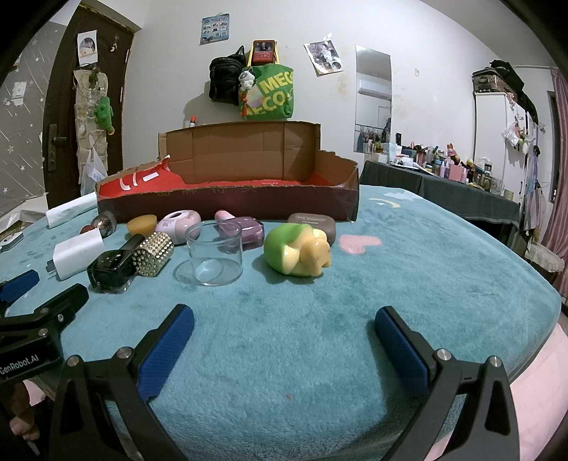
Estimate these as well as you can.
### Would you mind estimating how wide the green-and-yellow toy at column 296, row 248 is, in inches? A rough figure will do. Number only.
2

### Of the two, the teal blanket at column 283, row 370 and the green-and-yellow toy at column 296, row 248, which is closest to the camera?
teal blanket

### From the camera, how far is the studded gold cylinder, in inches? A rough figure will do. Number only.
5

